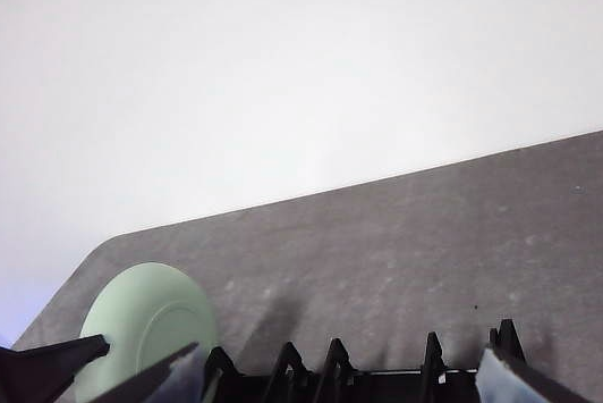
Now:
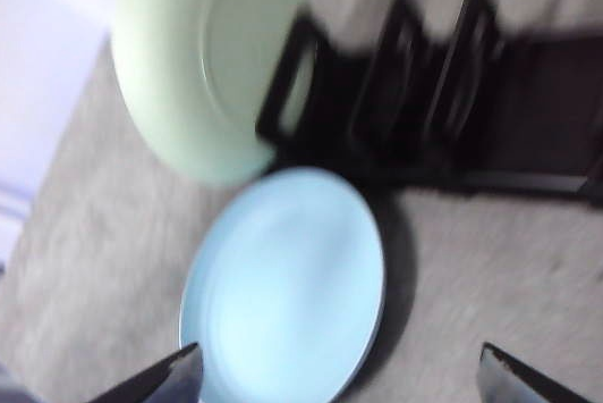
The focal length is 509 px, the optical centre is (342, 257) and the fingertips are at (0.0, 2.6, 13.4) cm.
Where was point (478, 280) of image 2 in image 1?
out of view
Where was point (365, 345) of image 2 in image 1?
out of view
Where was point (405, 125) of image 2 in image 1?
out of view
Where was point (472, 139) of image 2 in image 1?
out of view
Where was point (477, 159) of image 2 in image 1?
out of view
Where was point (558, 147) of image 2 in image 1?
out of view
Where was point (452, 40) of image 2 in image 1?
[323, 371]
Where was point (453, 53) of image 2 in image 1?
[323, 382]
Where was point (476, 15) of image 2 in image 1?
[337, 356]
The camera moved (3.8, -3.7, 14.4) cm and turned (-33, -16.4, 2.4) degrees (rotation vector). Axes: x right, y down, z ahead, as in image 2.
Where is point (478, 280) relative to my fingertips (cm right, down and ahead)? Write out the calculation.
Same point in image 1: out of view, so can't triangulate
Depth ~ 31.5 cm
Right of the camera = (x - centre x) * depth / focal length = (478 - 342) * 31.5 / 509 = 8.4 cm
Down from the camera = (y - centre y) * depth / focal length = (280 - 257) * 31.5 / 509 = 1.4 cm
From the fingertips = (right, down, depth) - fingertips = (8.4, 1.4, 31.5) - (0.0, 2.6, 13.4) = (8.4, -1.2, 18.1) cm
Between the fingers? no
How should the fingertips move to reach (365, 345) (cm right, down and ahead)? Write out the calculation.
Same point in image 1: out of view, so can't triangulate
Depth ~ 32.0 cm
Right of the camera = (x - centre x) * depth / focal length = (365 - 342) * 32.0 / 509 = 1.4 cm
Down from the camera = (y - centre y) * depth / focal length = (345 - 257) * 32.0 / 509 = 5.5 cm
From the fingertips = (right, down, depth) - fingertips = (1.4, 5.5, 32.0) - (0.0, 2.6, 13.4) = (1.4, 2.9, 18.6) cm
Between the fingers? no
